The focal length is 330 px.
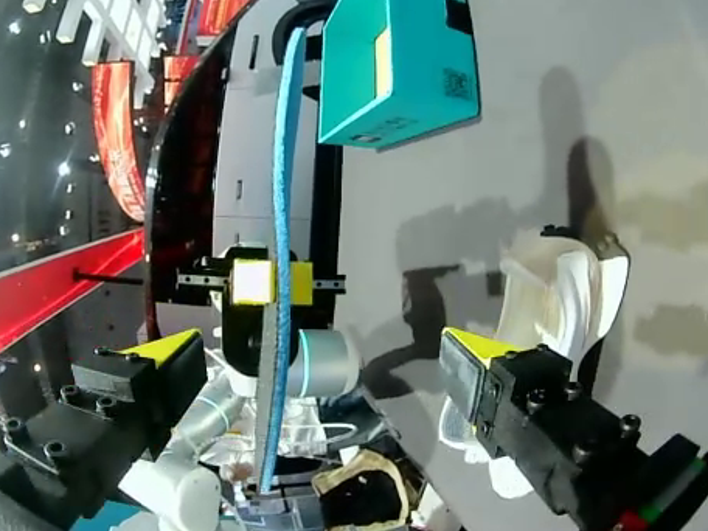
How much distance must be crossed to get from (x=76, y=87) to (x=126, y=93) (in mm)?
1198

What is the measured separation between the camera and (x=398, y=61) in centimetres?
33.9

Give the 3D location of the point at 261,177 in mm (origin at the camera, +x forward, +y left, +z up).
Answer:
(2478, 732, 692)

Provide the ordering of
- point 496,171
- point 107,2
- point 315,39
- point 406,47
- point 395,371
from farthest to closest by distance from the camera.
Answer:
1. point 107,2
2. point 315,39
3. point 395,371
4. point 496,171
5. point 406,47

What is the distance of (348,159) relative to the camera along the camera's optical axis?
3.062 ft

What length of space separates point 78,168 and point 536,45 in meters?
7.381

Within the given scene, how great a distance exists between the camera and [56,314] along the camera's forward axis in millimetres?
4251

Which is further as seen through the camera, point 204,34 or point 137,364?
point 204,34

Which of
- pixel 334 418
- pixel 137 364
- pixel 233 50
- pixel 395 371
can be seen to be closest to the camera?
pixel 137 364

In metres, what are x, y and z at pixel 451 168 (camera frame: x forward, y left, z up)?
(0.477, -0.152, 0.145)

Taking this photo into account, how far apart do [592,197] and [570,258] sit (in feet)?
0.319

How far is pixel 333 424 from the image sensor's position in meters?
1.287

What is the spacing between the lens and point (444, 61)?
36.2cm

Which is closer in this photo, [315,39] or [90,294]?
[315,39]

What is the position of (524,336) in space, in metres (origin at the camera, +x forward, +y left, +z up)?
(0.260, -0.150, -0.066)

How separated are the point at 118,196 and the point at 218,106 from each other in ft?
15.054

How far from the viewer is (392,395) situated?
0.669m

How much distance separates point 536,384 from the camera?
68mm

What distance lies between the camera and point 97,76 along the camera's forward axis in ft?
14.134

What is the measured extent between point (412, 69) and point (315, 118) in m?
2.431

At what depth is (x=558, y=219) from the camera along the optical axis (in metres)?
0.298

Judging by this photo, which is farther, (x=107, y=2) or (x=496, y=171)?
(x=107, y=2)

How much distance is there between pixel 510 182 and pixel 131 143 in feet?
22.374
